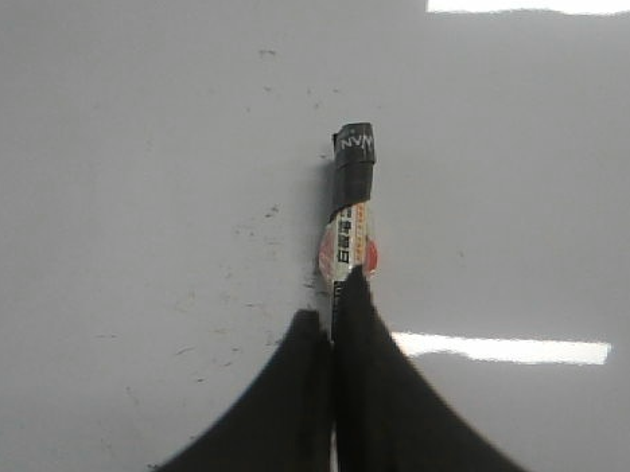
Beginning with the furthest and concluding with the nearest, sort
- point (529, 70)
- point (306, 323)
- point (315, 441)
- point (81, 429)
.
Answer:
point (529, 70), point (81, 429), point (306, 323), point (315, 441)

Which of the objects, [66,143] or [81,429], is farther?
[66,143]

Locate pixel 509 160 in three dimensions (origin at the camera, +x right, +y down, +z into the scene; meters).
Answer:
(0.105, -0.041, 0.353)

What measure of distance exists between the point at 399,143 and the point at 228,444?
0.294 metres

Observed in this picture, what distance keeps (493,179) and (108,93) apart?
0.711 ft

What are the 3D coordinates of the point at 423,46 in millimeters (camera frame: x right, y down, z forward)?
(61, -107, 368)

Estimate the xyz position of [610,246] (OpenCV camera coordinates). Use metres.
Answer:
(0.155, 0.006, 0.342)

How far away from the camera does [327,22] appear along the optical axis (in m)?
0.372

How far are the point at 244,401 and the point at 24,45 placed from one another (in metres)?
0.350

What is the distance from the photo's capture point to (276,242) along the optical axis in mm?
348

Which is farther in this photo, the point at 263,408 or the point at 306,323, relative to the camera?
the point at 306,323

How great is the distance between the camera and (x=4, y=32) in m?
0.378

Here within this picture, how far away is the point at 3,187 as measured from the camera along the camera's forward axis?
0.359m

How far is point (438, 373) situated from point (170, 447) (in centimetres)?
13.5

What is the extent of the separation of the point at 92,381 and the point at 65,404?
16 millimetres

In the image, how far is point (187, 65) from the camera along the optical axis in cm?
37.0

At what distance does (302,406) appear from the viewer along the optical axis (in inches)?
3.44

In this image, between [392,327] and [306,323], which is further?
[392,327]

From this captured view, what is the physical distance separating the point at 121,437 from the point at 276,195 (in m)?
0.141

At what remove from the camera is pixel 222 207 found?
0.353 metres

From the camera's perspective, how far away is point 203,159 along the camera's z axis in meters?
0.359

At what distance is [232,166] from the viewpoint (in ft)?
1.172

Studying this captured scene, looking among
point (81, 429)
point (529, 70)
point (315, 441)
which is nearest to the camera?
point (315, 441)
